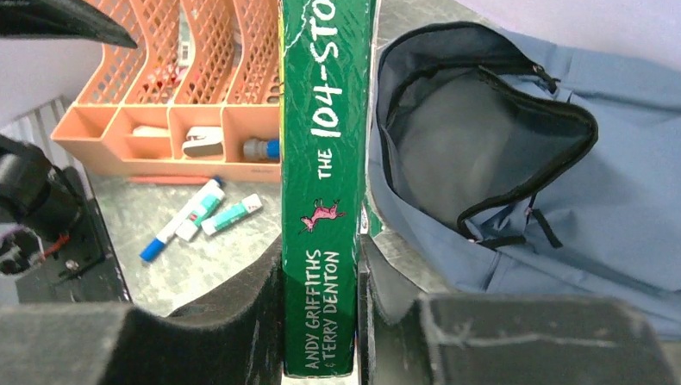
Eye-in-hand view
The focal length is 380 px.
Input: Of the green book at (322, 162) and the point at (440, 71), which is a longer way from the camera?
A) the green book at (322, 162) B) the point at (440, 71)
Output: B
Input: distance the green book at (322, 162) and the point at (45, 120)
A) 132.7 cm B) 79.0 cm
Output: B
Input: what's the real distance the point at (489, 181) to the point at (141, 94)
A) 73.8 cm B) 25.5 cm C) 51.8 cm D) 36.3 cm
Output: C
Input: Measure the straight-line distance from the point at (352, 308) to the point at (440, 71).
A) 72.1 cm B) 103.9 cm C) 34.7 cm D) 50.0 cm
Output: D
Input: Can you tell how far the point at (45, 120) is from the camera?
A) 67.3 cm B) 32.3 cm
Output: A
Input: I'm trying to figure out if the point at (87, 379) or the point at (575, 72) is closer to the camera. Which?
A) the point at (575, 72) B) the point at (87, 379)
Output: B
Input: Camera distance of the point at (141, 94)?
A) 36.0 cm B) 22.7 cm C) 14.3 cm D) 57.2 cm
Output: D
